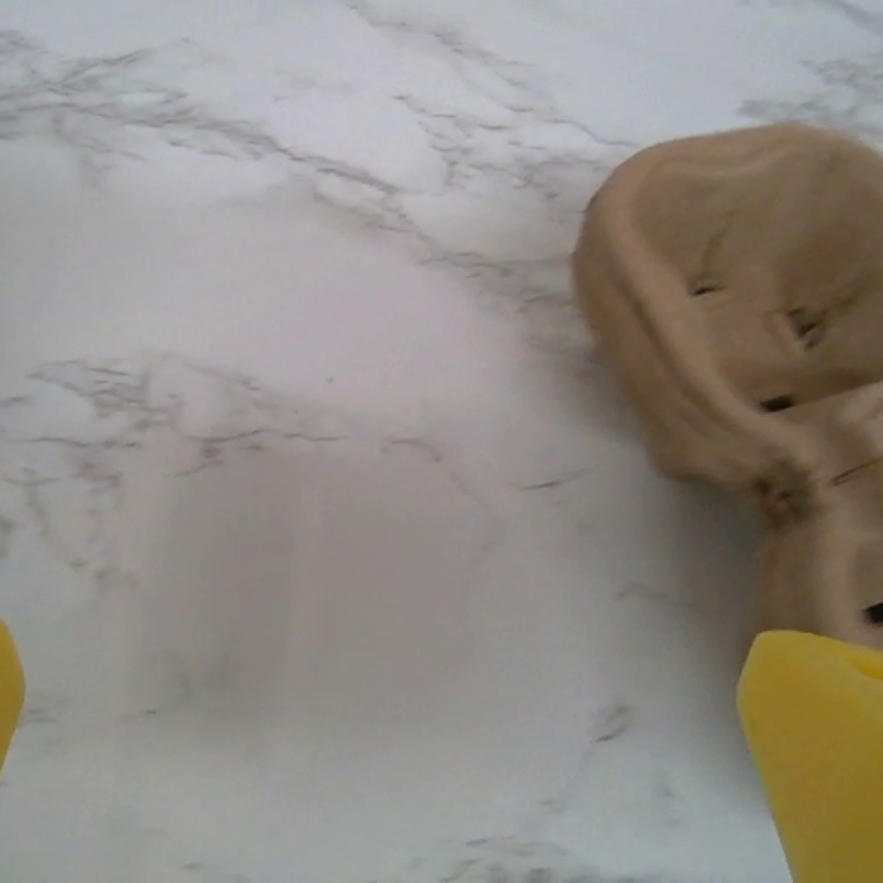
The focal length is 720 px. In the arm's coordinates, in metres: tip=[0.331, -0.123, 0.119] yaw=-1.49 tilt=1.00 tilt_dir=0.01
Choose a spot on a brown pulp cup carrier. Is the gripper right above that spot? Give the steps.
Brown pulp cup carrier: at (771, 275)
Going straight down, the gripper lands at: (336, 737)
Offset right in the picture ≈ 0.137 m
Offset up in the picture ≈ 0.141 m
Picture right, in the arm's axes = (cos(yaw), sin(yaw)) = (cos(-1.49), sin(-1.49)) = (0.081, -0.997)
Picture up, in the arm's axes = (-sin(yaw), cos(yaw)) = (0.997, 0.081)
Move = offset right * picture right + offset up * picture up = 0.137 * (0.081, -0.997) + 0.141 * (0.997, 0.081) = (0.152, -0.125) m
Goal = tip + move = (0.331, -0.123) + (0.152, -0.125) = (0.483, -0.248) m
Length of the move = sqrt(0.152^2 + (-0.125)^2) = 0.197 m
Lined up (within 0.02 m)? 0.197 >= 0.02, so no
